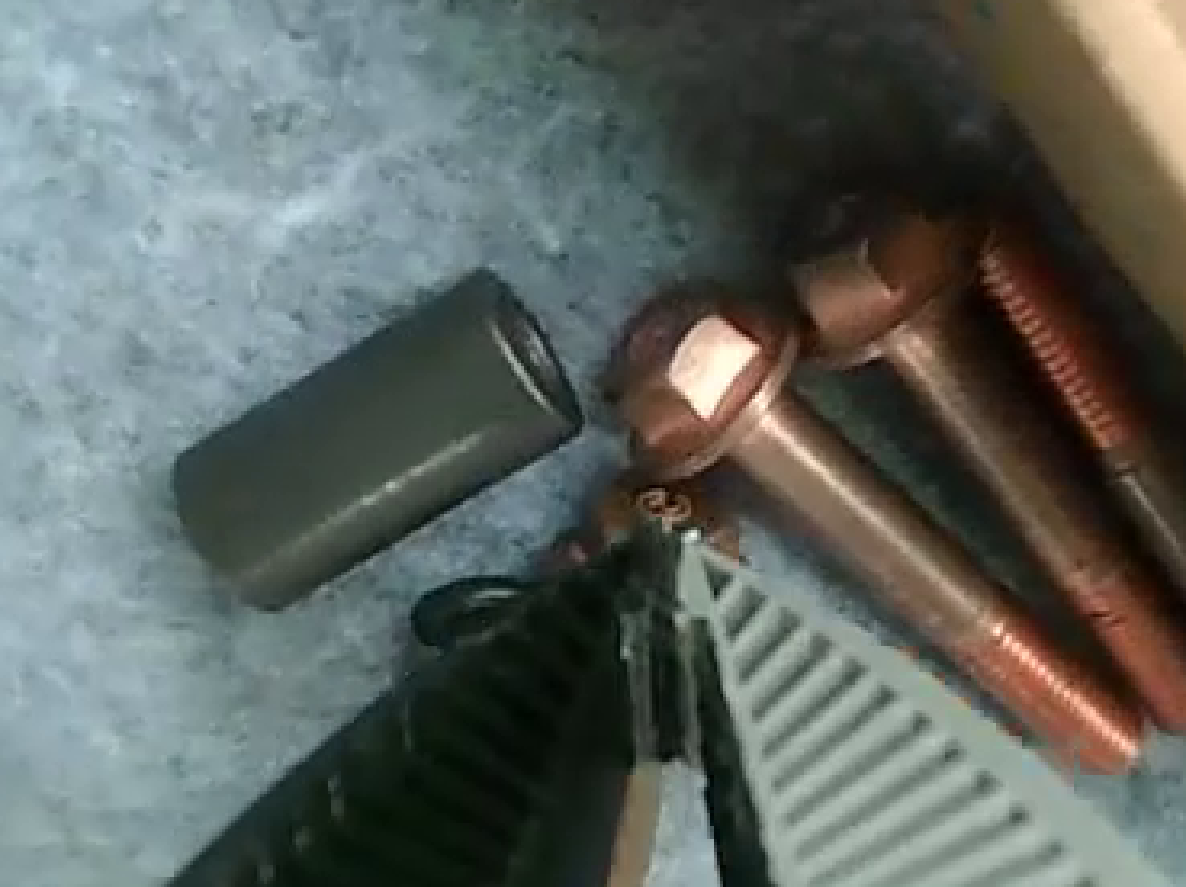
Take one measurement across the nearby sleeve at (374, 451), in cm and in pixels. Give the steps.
Real size ≈ 1.7 cm
Endpoints: (324, 365), (420, 529)
Apparent size = √((420 - 324)² + (529 - 365)²) = 190 px
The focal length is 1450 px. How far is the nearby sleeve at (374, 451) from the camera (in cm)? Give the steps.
Distance from the camera = focal length · real size / apparent size = 1450 · 1.7 / 190 = 13.0 cm
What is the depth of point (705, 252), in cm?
14.4
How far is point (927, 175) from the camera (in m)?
0.145
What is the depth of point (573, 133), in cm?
13.8
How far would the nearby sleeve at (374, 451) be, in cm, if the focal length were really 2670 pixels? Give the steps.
Distance from the camera = focal length · real size / apparent size = 2670 · 1.7 / 190 = 23.9 cm
